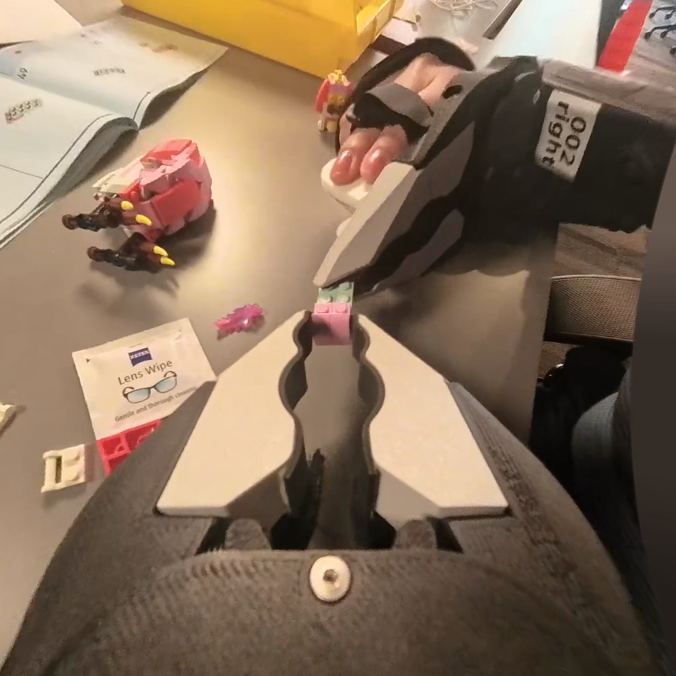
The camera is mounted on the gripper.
Which of pixel column 7, row 344 and pixel column 395, row 404 is at the greater distance from the camera? Answer in JSON.
=> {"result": "pixel column 7, row 344"}
I'm trying to tell which is farther from the camera, pixel column 608, row 342 or pixel column 441, row 275. Answer in JSON.
=> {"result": "pixel column 608, row 342"}
How far does the camera sit from pixel column 452, row 301? (in centimetres) Answer in JSON.
=> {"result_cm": 23.1}
How far from the camera would you say pixel column 231, row 194 is? (in centimetres) Answer in JSON.
=> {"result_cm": 25.0}
Estimate depth: pixel column 364, row 82. (in centimetres) Answer in JSON.
=> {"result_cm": 20.3}
Length of the straight line joining pixel column 441, row 275 and pixel column 231, row 194? (in centimetres) Answer in JSON.
=> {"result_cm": 16.4}
distance pixel column 608, row 342 and pixel column 7, row 344
(in centimetres) Answer in JSON.
=> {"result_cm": 46.7}
